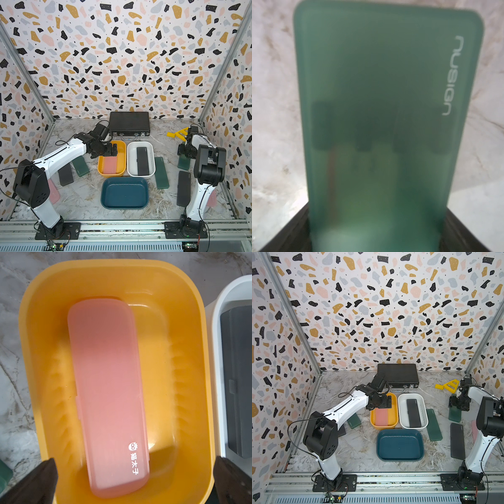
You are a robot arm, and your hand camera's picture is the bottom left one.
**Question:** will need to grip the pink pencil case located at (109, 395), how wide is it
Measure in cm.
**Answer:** 7.5

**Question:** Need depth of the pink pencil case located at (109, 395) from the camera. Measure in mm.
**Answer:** 184

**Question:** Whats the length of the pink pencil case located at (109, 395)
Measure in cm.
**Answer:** 21.4

